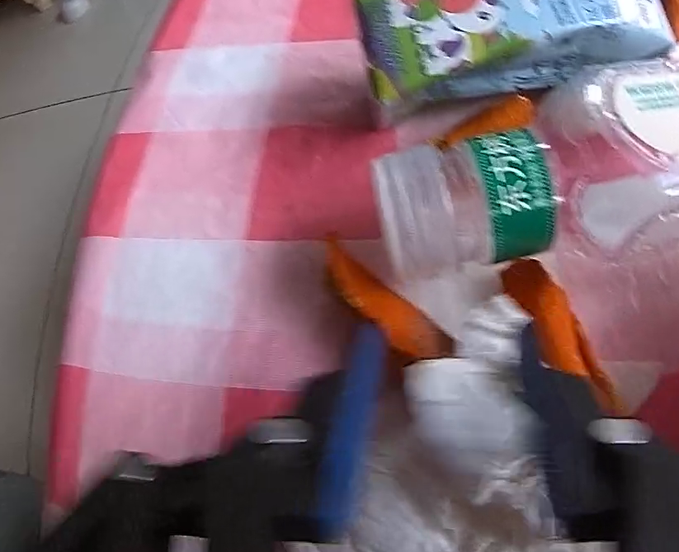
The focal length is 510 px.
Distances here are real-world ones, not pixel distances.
Q: Give an estimate of the distance between the spot at (x=327, y=355) and the spot at (x=641, y=13).
A: 169 millimetres
Q: Give an estimate of the distance between the spot at (x=569, y=4) and the spot at (x=258, y=301).
A: 152 millimetres
Q: Give an estimate of the distance between the spot at (x=19, y=193) and the spot at (x=327, y=204).
A: 905 millimetres
Q: Please tell me the depth of the spot at (x=327, y=204) as seen from the camera.
A: 189 millimetres
